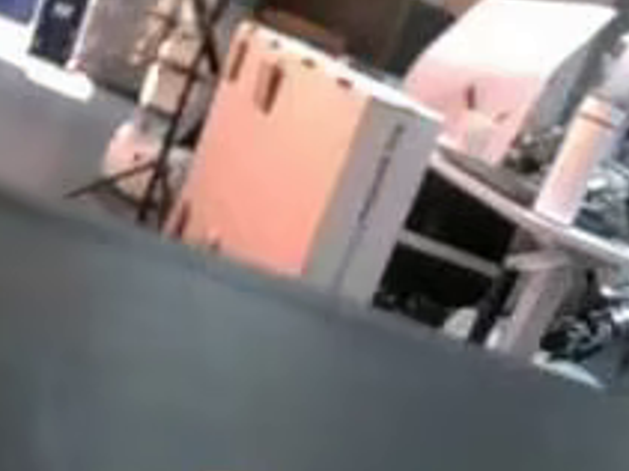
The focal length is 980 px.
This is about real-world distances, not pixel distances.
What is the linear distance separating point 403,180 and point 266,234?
244 millimetres

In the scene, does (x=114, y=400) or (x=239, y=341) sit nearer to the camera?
(x=114, y=400)

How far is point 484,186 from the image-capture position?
1656mm

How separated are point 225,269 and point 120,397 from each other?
8.53 inches

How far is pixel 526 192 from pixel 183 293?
4.023 ft

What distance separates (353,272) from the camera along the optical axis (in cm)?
130.2

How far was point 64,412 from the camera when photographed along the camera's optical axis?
33.7cm

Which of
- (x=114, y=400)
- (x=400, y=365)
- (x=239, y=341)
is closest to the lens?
(x=114, y=400)

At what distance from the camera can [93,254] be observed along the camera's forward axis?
504mm

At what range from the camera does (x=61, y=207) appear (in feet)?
1.82

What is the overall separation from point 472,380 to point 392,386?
0.09 m

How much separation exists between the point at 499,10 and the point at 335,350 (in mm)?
2701

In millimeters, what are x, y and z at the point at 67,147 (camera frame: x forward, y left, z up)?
(4285, 1084, 379)

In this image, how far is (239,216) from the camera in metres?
1.56

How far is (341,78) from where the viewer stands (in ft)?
4.39

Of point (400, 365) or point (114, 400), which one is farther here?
point (400, 365)

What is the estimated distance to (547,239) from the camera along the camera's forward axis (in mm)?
1545

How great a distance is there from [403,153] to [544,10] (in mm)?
1698

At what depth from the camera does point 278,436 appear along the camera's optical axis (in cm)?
39.3

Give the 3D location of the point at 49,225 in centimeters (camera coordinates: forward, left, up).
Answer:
(52.0, 14.2, 0.5)

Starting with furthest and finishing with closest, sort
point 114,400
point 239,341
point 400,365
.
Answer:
point 400,365
point 239,341
point 114,400

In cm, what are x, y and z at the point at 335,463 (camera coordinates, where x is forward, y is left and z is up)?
(39.0, -0.8, -9.2)
